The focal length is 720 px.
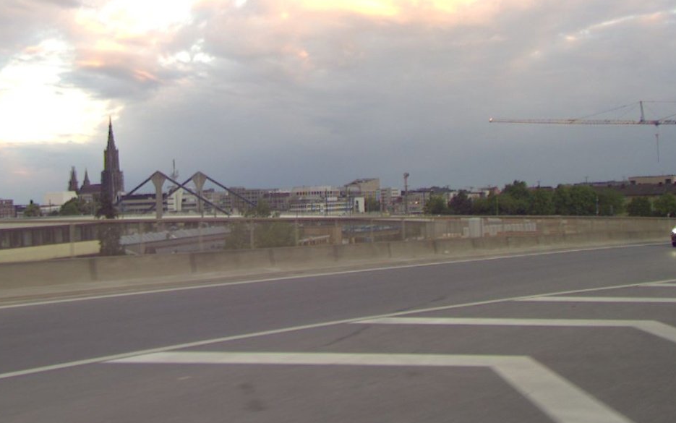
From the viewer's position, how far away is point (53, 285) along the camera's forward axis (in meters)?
11.5

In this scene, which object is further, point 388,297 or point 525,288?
point 525,288

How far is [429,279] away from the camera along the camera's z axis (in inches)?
611

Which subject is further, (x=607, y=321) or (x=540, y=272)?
(x=540, y=272)

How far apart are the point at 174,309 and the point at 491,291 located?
6.01m

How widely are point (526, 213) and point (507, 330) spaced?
25.8 metres

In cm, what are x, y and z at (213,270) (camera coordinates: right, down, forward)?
(-258, 118, 1472)

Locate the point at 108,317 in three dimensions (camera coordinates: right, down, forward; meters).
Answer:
(-3.08, 1.38, 9.30)

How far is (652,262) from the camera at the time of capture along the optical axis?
21549 millimetres

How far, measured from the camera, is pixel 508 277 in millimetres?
16434

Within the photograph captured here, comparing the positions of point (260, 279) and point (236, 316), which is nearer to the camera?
point (236, 316)

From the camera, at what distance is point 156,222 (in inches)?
671

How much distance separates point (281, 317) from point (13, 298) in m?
4.26

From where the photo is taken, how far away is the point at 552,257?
23.2 m

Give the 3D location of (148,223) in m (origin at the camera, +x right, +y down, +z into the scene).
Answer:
(-4.58, 0.30, 16.91)

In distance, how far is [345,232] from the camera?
77.1 ft

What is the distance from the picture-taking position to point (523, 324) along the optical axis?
9.93 m

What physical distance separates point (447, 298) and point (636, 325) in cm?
298

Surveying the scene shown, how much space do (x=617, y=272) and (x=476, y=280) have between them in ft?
14.8

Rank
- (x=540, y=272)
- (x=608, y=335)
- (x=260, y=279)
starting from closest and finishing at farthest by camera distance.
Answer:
(x=608, y=335) → (x=260, y=279) → (x=540, y=272)

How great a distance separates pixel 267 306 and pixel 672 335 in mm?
5090

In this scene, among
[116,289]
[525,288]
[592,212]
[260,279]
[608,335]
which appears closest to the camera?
[608,335]

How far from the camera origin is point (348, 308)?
1081 centimetres
